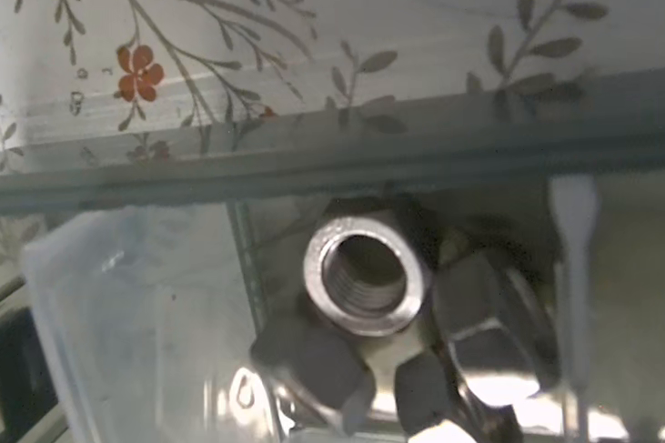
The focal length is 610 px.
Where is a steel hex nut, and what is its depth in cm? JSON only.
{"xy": [497, 328], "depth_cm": 9.9}
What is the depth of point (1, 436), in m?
0.144
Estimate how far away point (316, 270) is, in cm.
12.1
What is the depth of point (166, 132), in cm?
14.3
